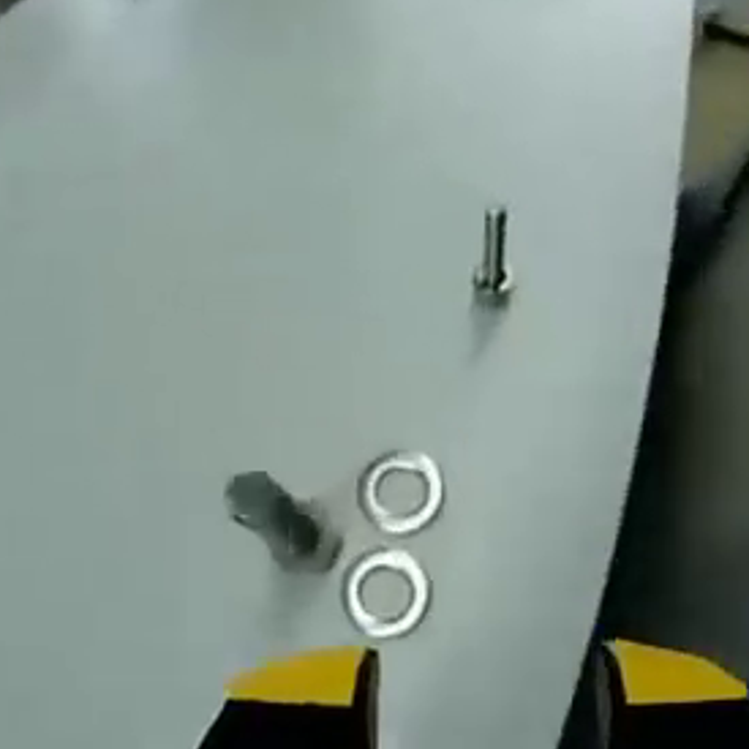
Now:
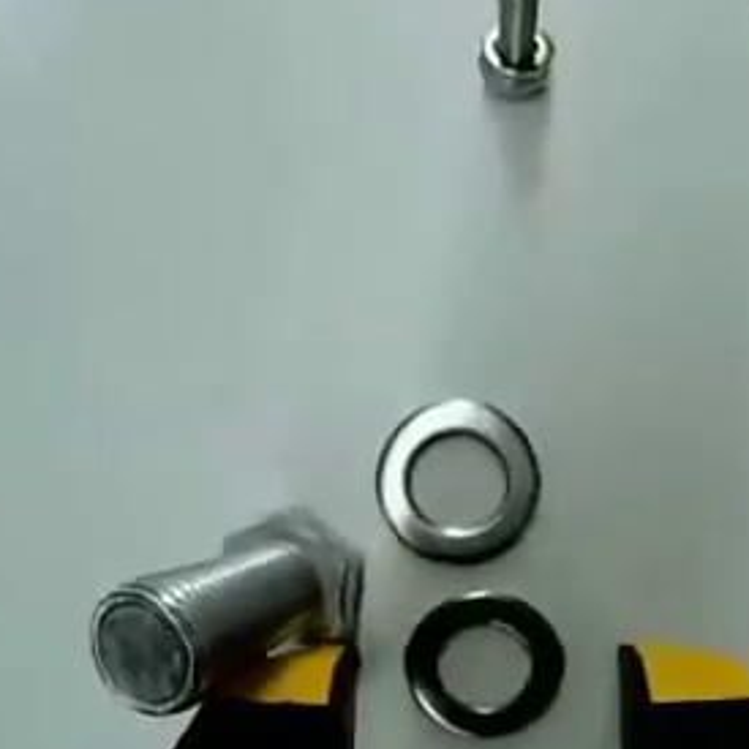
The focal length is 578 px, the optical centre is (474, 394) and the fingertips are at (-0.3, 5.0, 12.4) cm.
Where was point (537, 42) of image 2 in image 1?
[504, 276]
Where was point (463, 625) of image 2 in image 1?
[380, 568]
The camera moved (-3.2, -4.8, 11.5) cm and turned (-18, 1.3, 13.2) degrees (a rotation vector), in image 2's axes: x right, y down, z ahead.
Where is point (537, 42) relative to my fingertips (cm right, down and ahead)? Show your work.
Same point in image 1: (504, 276)
Lens distortion: too large to triangulate
Estimated depth ≈ 13.3 cm
Right of the camera ≈ 1.7 cm
Down from the camera ≈ -9.4 cm
From the fingertips = (right, down, depth) - fingertips = (1.7, -9.4, 13.3) - (-0.3, 5.0, 12.4) = (2.0, -14.4, 0.9) cm
Between the fingers? no
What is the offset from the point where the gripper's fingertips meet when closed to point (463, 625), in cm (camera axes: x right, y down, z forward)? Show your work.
Same point in image 1: (380, 568)
Lens distortion: small
Corrected for the turn = (380, 568) rotated by (18, -1.3, -13.2) degrees = (391, 401)
Shift in y = 401 - 625 = -224 px
Pixels from centre = 401 - 394 = 7 px
Depth = (focal length × move down - pixels from centre × move ahead) / shift = (578 × (-4.8) - 7 × 11.5) / (-224) = (-2774.4 - 80.5) / (-224) = -2854.9 / (-224) = 12.7 cm
Right of the camera ≈ -0.3 cm
Down from the camera ≈ 5.4 cm
From the fingertips = (right, down, depth) - fingertips = (-0.3, 5.4, 12.7) - (-0.3, 5.0, 12.4) = (0.0, 0.4, 0.3) cm
Between the fingers? yes
